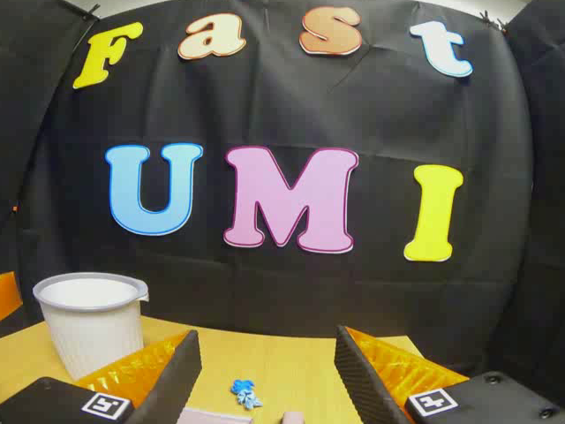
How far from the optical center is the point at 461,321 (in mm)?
693

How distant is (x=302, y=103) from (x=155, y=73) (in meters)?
0.476

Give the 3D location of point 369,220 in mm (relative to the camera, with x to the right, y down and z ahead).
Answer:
(226, 24, 705)

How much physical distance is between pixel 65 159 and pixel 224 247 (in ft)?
2.109

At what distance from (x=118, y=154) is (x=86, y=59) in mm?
469

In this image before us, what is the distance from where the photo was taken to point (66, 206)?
728mm

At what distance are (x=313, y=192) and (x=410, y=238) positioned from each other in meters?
0.299

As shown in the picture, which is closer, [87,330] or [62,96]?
[87,330]

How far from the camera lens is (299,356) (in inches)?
25.69

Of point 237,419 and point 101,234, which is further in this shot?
point 101,234

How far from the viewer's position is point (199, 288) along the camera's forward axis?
0.747 meters

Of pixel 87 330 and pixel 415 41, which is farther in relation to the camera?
pixel 415 41

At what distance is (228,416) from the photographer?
377mm

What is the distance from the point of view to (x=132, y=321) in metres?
0.430

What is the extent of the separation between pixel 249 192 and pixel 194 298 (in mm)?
381

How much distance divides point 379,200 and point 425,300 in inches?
14.27

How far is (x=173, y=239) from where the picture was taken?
2.427 feet

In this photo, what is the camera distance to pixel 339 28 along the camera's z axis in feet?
2.285

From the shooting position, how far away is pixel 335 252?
71.4 centimetres

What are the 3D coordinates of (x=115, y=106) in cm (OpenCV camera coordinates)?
(-52.6, -38.5, 72.5)

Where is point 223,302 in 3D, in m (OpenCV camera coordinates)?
(-0.163, 0.291, 0.747)
